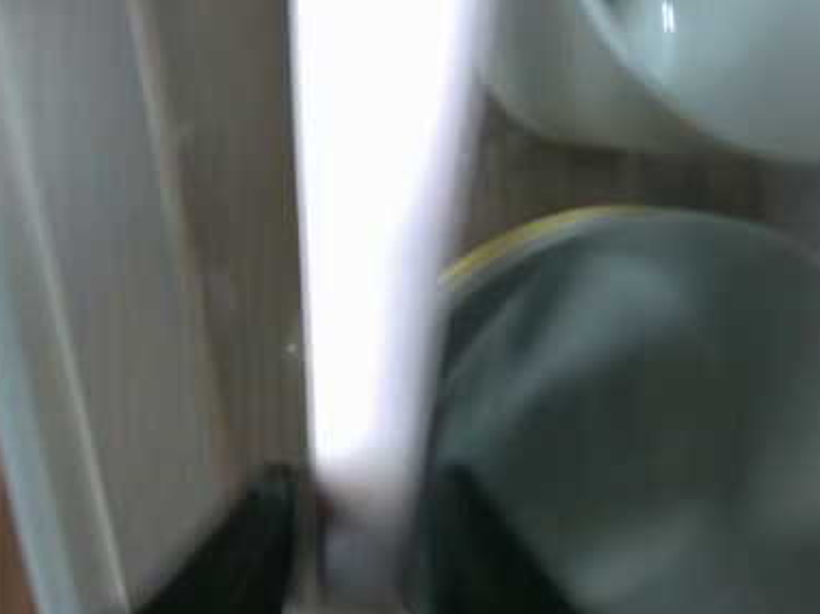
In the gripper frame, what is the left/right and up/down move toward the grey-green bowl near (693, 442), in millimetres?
85 mm right / 46 mm down.

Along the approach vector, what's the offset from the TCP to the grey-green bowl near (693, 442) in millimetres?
Approx. 74 mm.

